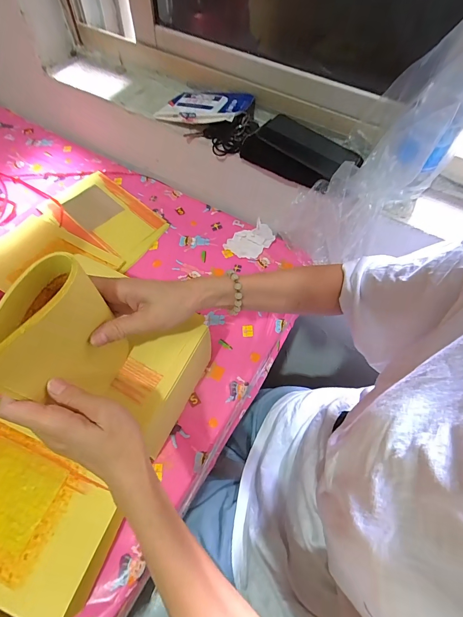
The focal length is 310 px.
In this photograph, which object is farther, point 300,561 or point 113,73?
point 113,73

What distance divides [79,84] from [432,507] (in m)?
0.89

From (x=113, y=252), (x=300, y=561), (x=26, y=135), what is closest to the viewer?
(x=300, y=561)

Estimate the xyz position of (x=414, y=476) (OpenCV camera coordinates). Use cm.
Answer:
(12.9, 11.8, 22.0)

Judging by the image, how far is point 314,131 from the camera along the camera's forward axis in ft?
1.83

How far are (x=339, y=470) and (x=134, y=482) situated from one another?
19.5 cm

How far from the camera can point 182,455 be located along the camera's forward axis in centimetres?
43.1

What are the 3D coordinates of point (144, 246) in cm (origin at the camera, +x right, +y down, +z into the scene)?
(-16.9, -12.1, 61.2)

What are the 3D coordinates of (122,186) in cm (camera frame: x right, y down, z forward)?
(-24.1, -27.1, 69.5)

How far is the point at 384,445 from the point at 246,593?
38.7 centimetres

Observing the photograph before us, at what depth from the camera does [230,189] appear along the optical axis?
2.086 ft

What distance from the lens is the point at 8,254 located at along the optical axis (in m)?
0.57

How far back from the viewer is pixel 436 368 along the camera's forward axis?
244mm

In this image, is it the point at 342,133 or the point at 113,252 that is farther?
the point at 113,252

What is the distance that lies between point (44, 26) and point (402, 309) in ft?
2.87

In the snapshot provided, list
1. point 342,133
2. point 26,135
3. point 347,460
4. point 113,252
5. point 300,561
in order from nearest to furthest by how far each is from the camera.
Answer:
point 347,460 → point 300,561 → point 342,133 → point 113,252 → point 26,135

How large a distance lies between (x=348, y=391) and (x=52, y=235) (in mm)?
647

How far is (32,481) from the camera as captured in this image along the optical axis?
363 millimetres

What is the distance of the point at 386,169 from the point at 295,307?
0.25 metres

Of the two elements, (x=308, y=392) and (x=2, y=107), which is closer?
(x=308, y=392)

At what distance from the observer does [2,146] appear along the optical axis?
0.74 meters

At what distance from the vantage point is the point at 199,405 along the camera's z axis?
18.41 inches

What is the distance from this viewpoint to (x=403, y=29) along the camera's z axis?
46.8 centimetres
